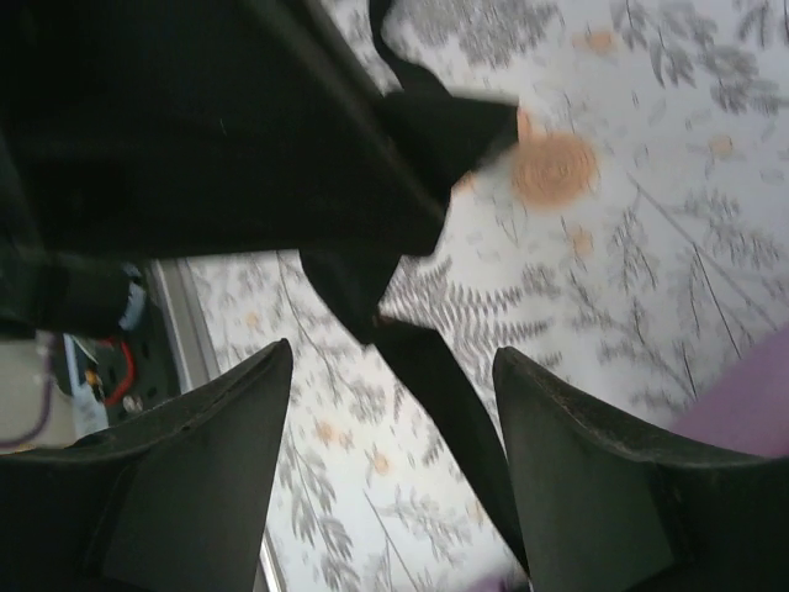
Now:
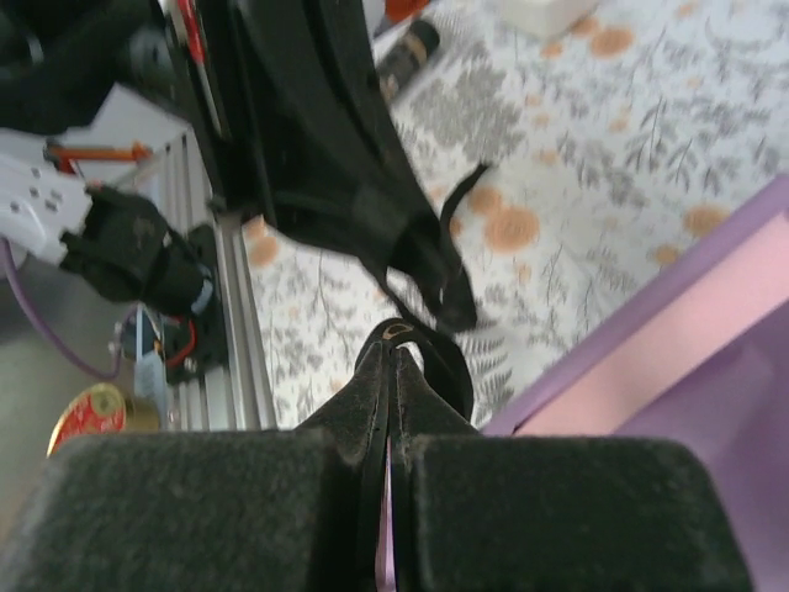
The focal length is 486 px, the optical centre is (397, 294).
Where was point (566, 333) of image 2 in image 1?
[663, 341]
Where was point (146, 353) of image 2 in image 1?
[82, 384]
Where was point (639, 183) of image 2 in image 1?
[766, 67]
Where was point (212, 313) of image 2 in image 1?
[150, 326]
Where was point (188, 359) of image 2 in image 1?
[127, 398]
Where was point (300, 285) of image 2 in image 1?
[255, 279]
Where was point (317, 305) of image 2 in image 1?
[282, 308]
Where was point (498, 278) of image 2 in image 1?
[541, 253]
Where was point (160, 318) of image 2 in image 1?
[90, 343]
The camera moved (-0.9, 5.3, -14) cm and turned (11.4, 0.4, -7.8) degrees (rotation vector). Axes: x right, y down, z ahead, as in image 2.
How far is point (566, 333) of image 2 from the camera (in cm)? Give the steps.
Same point in image 1: (663, 341)
Lens distortion: small
Without the rotation = (663, 341) rotated by (-11.4, -0.4, 7.8) degrees = (655, 479)
Parallax in y = 479 - 333 = 146 px
Pixels from centre = 479 - 294 = 185 px
Depth = (focal length × move down - pixels from centre × move ahead) / parallax = (486 × 5.3 - 185 × (-14)) / 146 = (2575.8 - (-2590)) / 146 = 5165.8 / 146 = 35.4 cm
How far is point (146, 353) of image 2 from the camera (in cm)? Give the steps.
Same point in image 1: (82, 384)
Lens distortion: small
Without the rotation = (82, 384) rotated by (-11.4, -0.4, 7.8) degrees = (45, 442)
Parallax in x = 45 - 146 = -101 px
Pixels from centre = 45 - 397 = -352 px
Depth = (focal length × move right - pixels from centre × move ahead) / parallax = (486 × (-0.9) - (-352) × (-14)) / (-101) = (-437.4 - 4928) / (-101) = -5365.4 / (-101) = 53.1 cm
